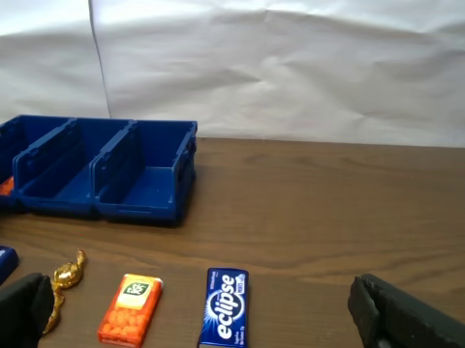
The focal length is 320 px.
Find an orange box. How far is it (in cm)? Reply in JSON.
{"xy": [126, 320], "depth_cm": 26.3}
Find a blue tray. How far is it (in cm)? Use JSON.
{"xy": [94, 167], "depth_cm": 36.7}
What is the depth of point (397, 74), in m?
0.529
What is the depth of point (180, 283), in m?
0.314
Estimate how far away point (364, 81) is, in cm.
54.0
